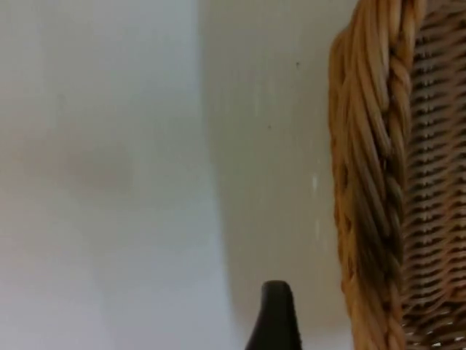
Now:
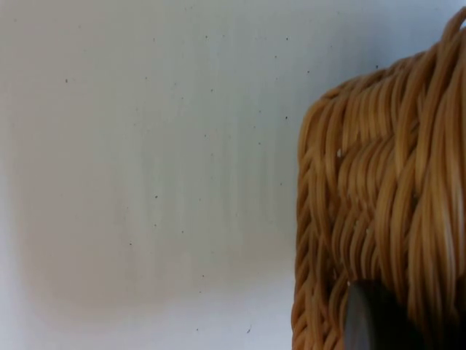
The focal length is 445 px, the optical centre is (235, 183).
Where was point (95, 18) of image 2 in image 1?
out of view
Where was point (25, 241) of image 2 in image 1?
[149, 130]
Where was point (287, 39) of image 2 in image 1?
out of view
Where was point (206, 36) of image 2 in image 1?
out of view
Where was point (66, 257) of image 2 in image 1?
[195, 148]
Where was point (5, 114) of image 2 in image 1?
out of view
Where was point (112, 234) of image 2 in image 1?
[244, 119]
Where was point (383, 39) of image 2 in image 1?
out of view
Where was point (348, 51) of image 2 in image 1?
out of view
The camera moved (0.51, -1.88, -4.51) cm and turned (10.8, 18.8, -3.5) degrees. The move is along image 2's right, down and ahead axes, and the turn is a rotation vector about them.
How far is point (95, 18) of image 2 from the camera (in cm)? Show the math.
In image 1: out of view, so can't triangulate
Depth ≈ 20.2 cm
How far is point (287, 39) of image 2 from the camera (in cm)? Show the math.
In image 1: out of view, so can't triangulate
Depth ≈ 25.7 cm
